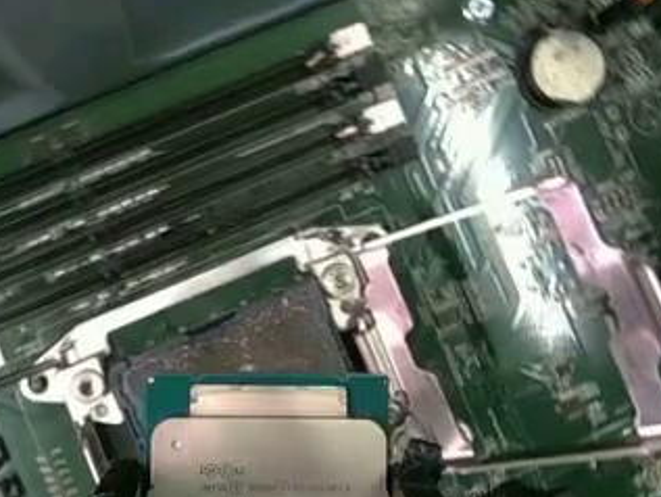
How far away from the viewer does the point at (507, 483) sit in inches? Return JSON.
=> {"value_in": 9}
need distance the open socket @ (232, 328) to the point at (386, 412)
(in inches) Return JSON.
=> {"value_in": 3}
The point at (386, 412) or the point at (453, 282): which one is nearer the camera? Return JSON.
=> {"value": "point at (386, 412)"}
